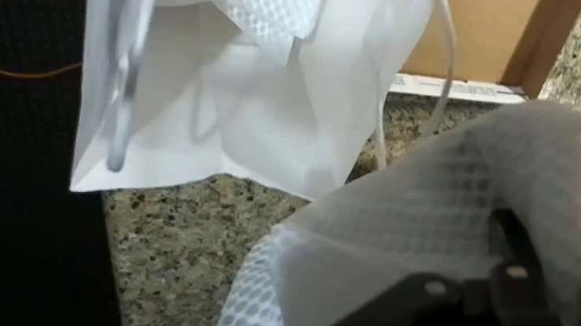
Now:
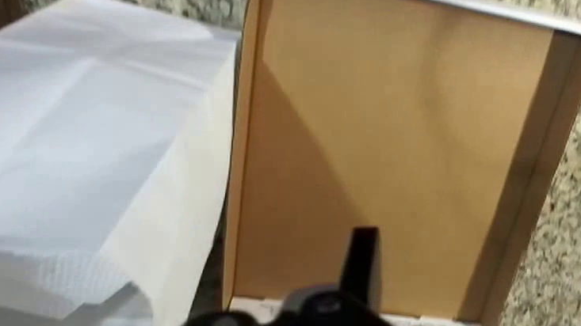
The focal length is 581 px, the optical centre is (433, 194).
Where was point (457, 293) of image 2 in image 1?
[505, 55]
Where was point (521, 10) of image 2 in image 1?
out of view
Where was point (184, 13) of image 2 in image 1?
out of view
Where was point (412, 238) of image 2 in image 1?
out of view
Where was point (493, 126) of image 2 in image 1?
out of view
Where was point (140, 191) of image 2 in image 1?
out of view
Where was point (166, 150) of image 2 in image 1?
out of view
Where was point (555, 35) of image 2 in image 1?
out of view
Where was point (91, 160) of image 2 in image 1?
out of view
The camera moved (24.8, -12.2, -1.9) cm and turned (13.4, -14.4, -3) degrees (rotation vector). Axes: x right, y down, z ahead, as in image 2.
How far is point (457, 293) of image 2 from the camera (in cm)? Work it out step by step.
Match in image 1: (505, 55)
Lens distortion: small
Without the rotation = (505, 55) rotated by (-13.4, 14.4, 3) degrees = (662, 198)
Parallax in x = 662 - 457 = 205 px
Pixels from centre = 662 - 433 = 229 px
Depth = (focal length · move right - pixels from centre · move ahead) / parallax = (581 · 24.8 - 229 · (-1.9)) / 205 = (14408.8 - (-435.1)) / 205 = 14843.9 / 205 = 72.4 cm
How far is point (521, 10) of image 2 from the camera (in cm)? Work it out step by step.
Match in image 1: out of view, so can't triangulate
Depth ≈ 55.6 cm
